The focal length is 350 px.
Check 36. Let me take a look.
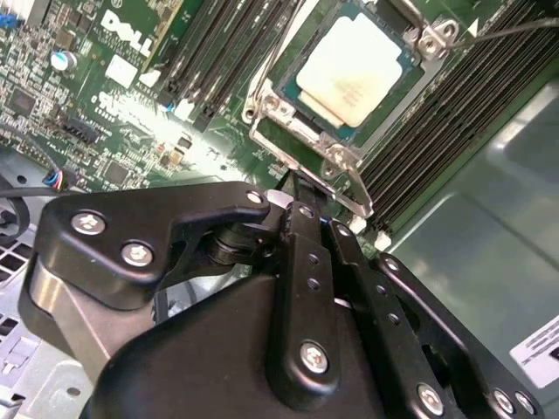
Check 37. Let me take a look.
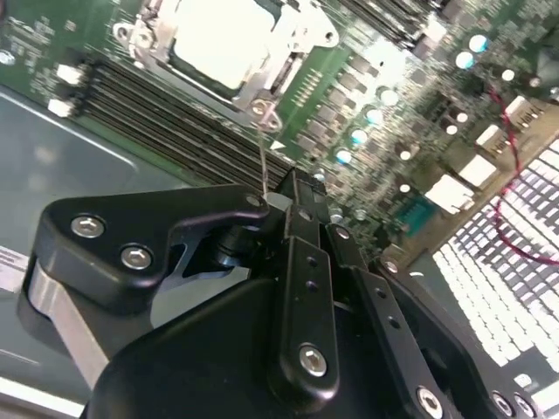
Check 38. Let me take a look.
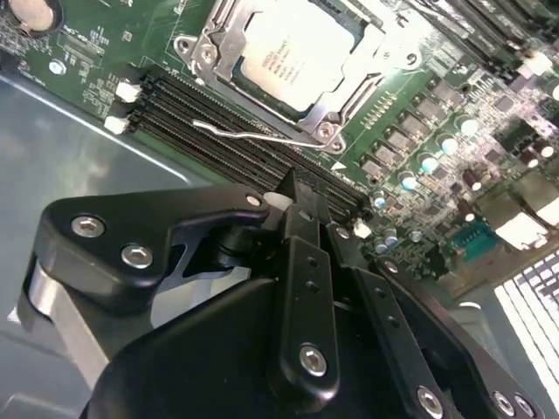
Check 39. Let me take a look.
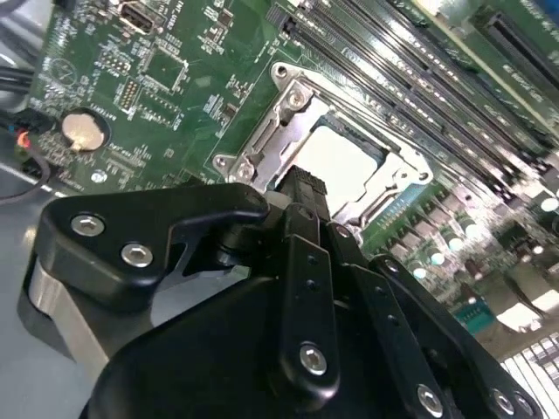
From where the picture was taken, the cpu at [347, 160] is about 0.178 m away.
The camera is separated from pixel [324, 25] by 0.149 m.
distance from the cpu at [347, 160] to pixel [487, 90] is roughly 0.074 m
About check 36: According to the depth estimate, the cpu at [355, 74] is 0.176 m from the camera.
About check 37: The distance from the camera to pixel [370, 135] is 0.211 m.
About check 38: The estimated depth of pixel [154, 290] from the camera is 0.071 m.
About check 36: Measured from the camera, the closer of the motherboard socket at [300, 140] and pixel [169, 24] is pixel [169, 24].
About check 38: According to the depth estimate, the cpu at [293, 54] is 0.161 m from the camera.
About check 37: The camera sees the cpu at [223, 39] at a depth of 0.179 m.
